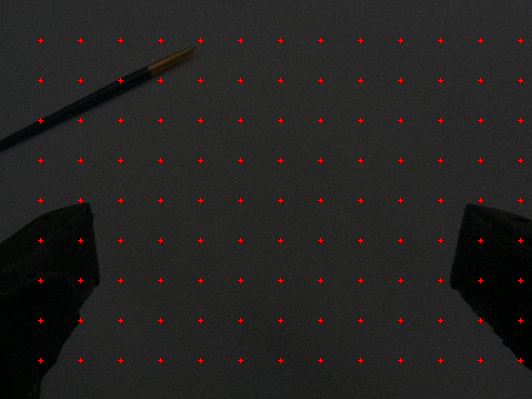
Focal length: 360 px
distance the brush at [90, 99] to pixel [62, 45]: 7 cm
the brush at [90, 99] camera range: 22 cm
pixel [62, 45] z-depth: 26 cm
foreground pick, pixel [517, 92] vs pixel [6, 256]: pixel [6, 256]
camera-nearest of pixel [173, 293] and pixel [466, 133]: pixel [173, 293]
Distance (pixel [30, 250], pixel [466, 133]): 24 cm
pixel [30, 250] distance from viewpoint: 6 cm
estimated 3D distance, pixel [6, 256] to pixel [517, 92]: 30 cm
